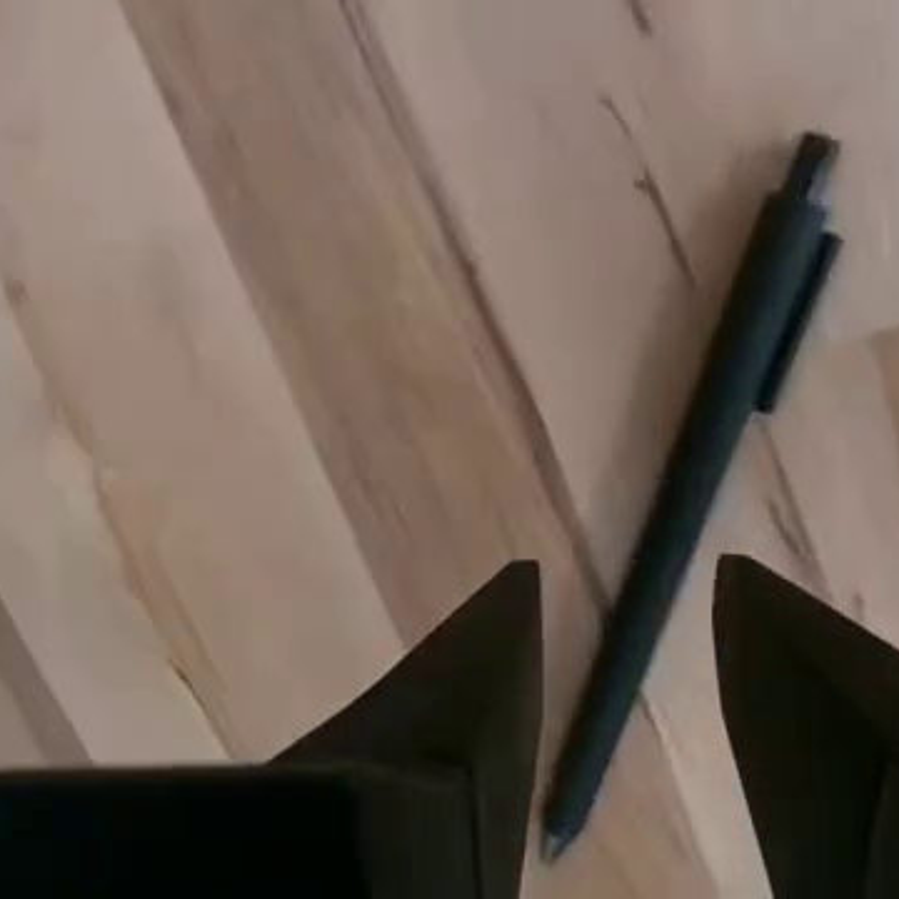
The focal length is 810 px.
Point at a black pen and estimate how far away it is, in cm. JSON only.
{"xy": [790, 253], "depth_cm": 12.5}
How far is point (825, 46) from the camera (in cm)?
12.0
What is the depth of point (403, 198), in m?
0.139
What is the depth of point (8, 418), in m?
0.169
